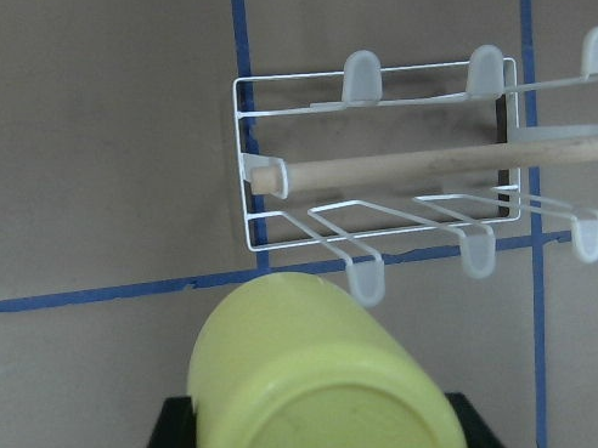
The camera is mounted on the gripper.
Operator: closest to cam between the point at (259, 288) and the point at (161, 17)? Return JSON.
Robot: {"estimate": "point at (259, 288)"}
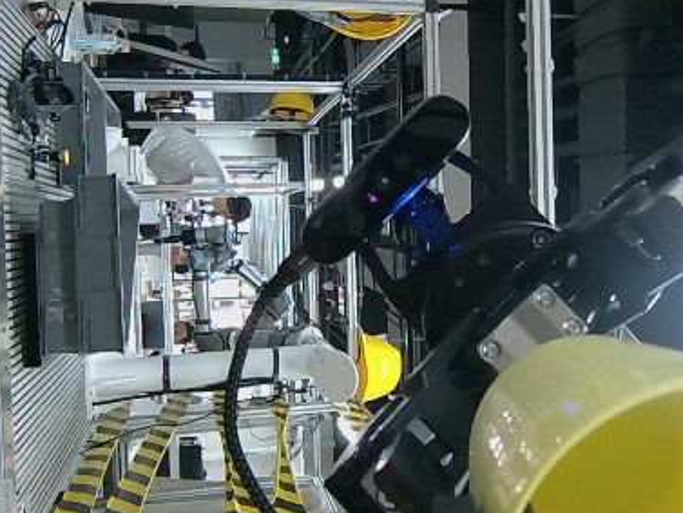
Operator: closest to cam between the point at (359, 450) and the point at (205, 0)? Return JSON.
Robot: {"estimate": "point at (359, 450)"}
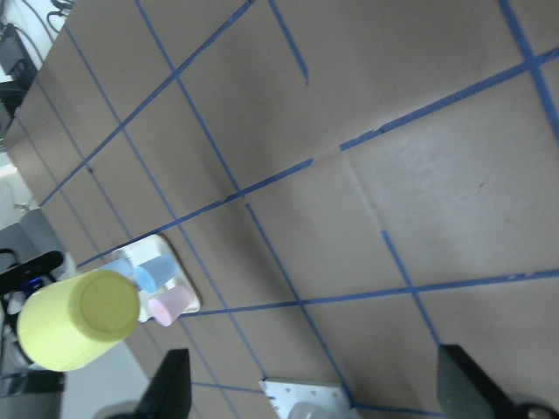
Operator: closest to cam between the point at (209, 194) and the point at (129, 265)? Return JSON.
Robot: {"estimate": "point at (209, 194)"}
